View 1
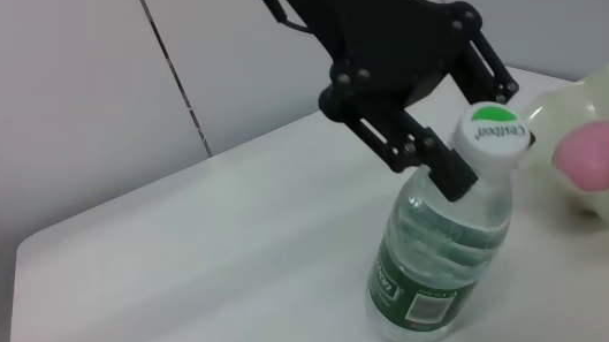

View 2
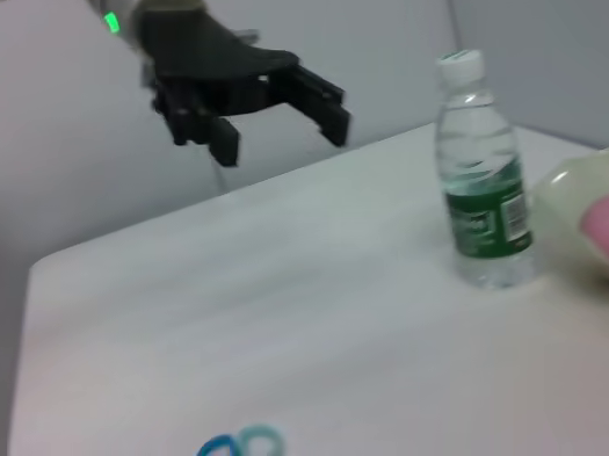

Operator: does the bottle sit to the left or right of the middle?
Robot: right
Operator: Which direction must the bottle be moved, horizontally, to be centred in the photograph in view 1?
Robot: left
